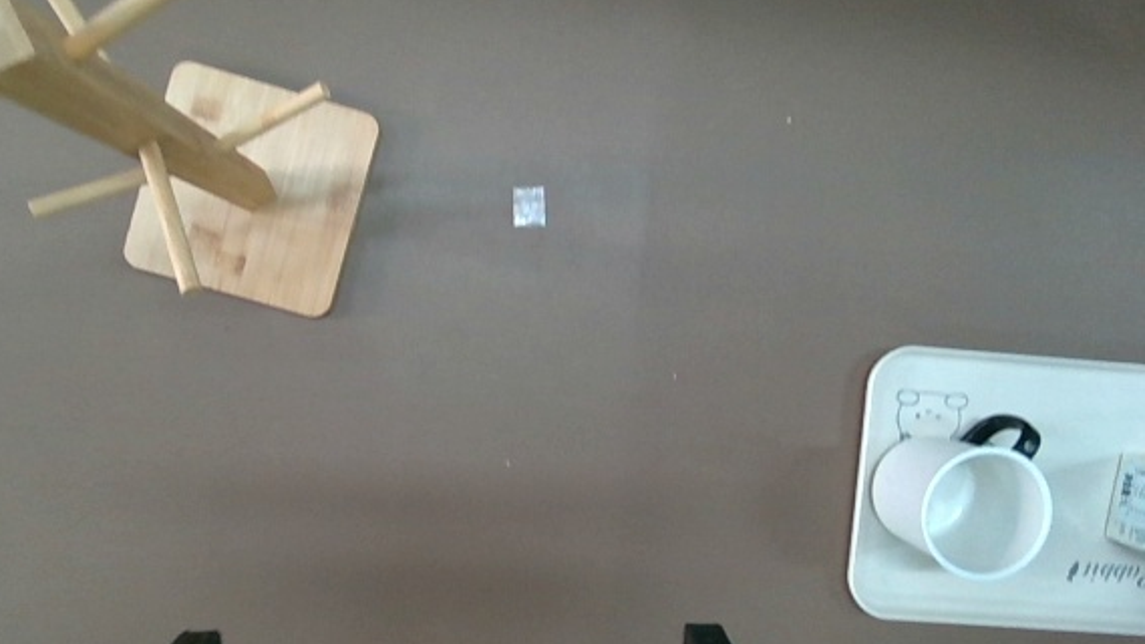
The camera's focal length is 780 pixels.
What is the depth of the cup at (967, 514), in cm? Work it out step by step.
Real size: about 10.6 cm
Opposite edges: (948, 440), (985, 580)
Size in pixels = sqrt((985 - 948)^2 + (580 - 440)^2) = 145 px
Distance = focal length * real size / size in pixels = 780 * 10.6 / 145 = 57.0 cm
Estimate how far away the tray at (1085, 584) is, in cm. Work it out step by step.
Real size: about 22.0 cm
Opposite edges: (994, 624), (1013, 355)
Size in pixels = sqrt((1013 - 994)^2 + (624 - 355)^2) = 270 px
Distance = focal length * real size / size in pixels = 780 * 22.0 / 270 = 63.6 cm
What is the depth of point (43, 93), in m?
0.29
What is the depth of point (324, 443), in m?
0.60
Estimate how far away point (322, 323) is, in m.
0.60
